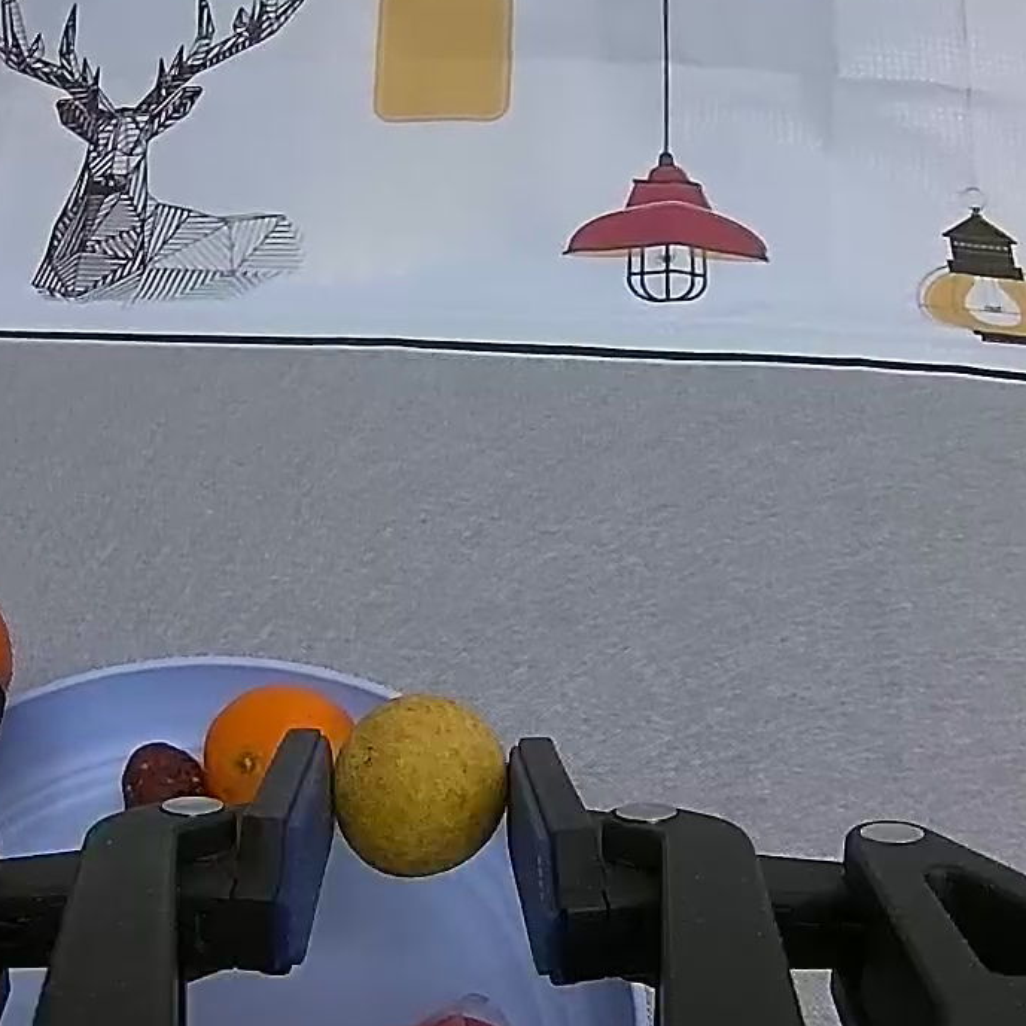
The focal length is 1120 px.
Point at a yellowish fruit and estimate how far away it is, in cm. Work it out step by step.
Position in the image: (419, 776)
Edge pixels: (419, 696), (419, 876)
Size in the image = 876 − 696 = 180 px
Actual size ≈ 2.4 cm
Distance from the camera = focal length × actual size / size in the image = 1120 × 2.4 / 180 = 14.9 cm
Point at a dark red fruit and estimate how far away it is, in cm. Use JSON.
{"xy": [154, 769], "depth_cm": 26.0}
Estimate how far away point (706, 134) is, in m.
0.453
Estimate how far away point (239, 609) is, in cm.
32.9
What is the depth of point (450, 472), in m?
0.366
